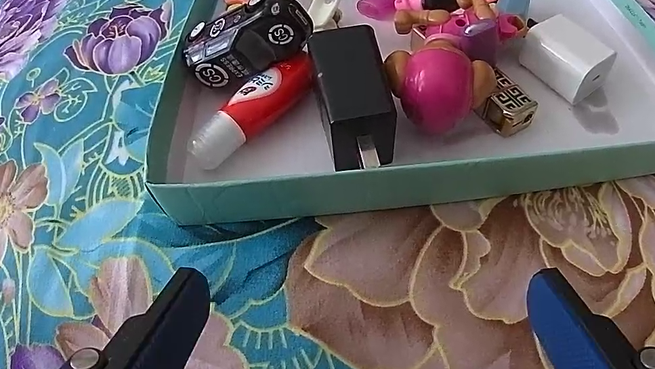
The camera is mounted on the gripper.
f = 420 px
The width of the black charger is 3 cm.
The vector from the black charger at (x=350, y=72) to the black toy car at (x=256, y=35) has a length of 5 cm.
